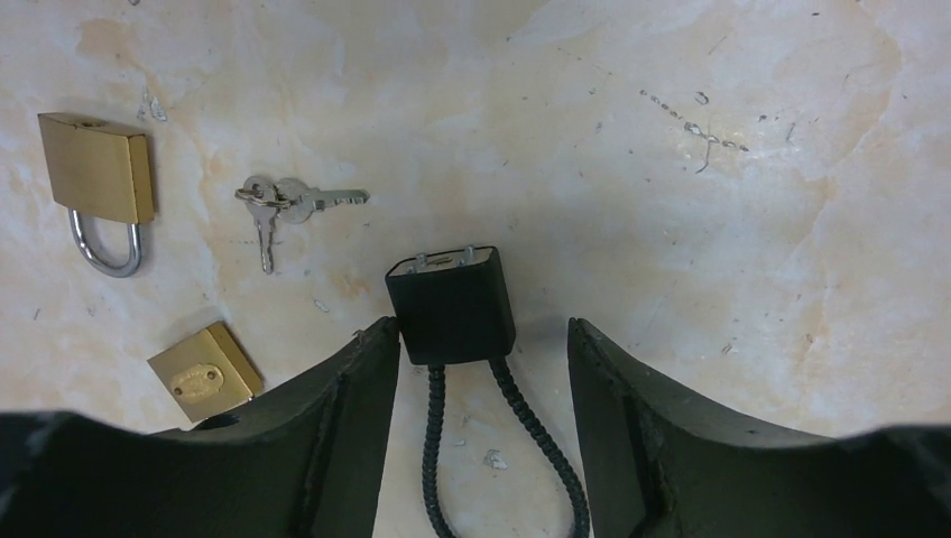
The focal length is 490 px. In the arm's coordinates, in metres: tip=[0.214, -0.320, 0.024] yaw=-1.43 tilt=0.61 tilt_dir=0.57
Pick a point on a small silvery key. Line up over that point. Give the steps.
Small silvery key: pixel (285, 201)
Where the gripper would land: (483, 331)
Error right in the image ~ -0.071 m
Error up in the image ~ 0.036 m
Image right, in the arm's axes = (cos(yaw), sin(yaw)) = (cos(-1.43), sin(-1.43)) = (0.140, -0.990)
Image up, in the arm's axes = (-sin(yaw), cos(yaw)) = (0.990, 0.140)
Move = error right * image right + error up * image up = -0.071 * (0.140, -0.990) + 0.036 * (0.990, 0.140) = (0.026, 0.075) m
Target = tip + move = (0.214, -0.320) + (0.026, 0.075) = (0.240, -0.245) m
Length of the move = sqrt(0.026**2 + 0.075**2) = 0.079 m
Lined up before moving (within 0.02 m)? 0.079 >= 0.02, so no
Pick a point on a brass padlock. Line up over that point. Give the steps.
Brass padlock: pixel (93, 148)
Where the gripper would land: (483, 331)
Error right in the image ~ -0.133 m
Error up in the image ~ 0.053 m
Image right, in the arm's axes = (cos(yaw), sin(yaw)) = (cos(-1.43), sin(-1.43)) = (0.140, -0.990)
Image up, in the arm's axes = (-sin(yaw), cos(yaw)) = (0.990, 0.140)
Move = error right * image right + error up * image up = -0.133 * (0.140, -0.990) + 0.053 * (0.990, 0.140) = (0.034, 0.139) m
Target = tip + move = (0.214, -0.320) + (0.034, 0.139) = (0.248, -0.181) m
Length of the move = sqrt(0.034**2 + 0.139**2) = 0.143 m
Lined up before moving (within 0.02 m)? 0.143 >= 0.02, so no
